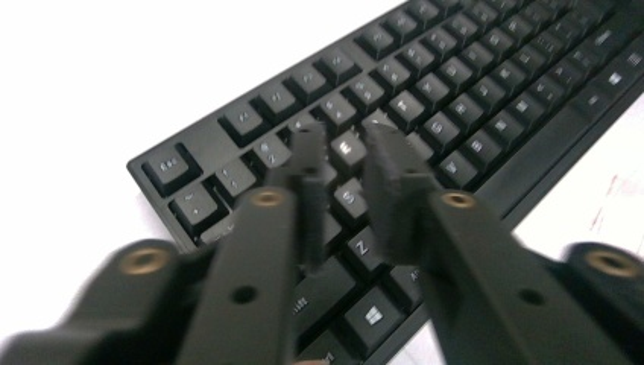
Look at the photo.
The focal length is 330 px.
Give me the range from the camera to the point at (470, 344). Use mm. Roughly is fine.

59 mm.

Give me the range from the camera to the point at (386, 25). Use mm. Roughly is fine.

181 mm.

Give me the range from the camera to the point at (593, 131). Use mm. Roughly is fine.

171 mm.

Give me the range from the camera to the point at (6, 209). Use mm. Roughly is fine.

143 mm.

Give me the range from the camera to the point at (518, 175). Use mm. Roughly is fine.

152 mm.

Give me the range from the camera to the point at (262, 201). Use mm. Roughly is fine.

81 mm.

How far off is the point at (160, 146) from whoever took this picture (mm)? Roughly is fine.

142 mm.

How far is the point at (518, 175) away from the point at (6, 209) (mm)? Roughly is fine.

230 mm.

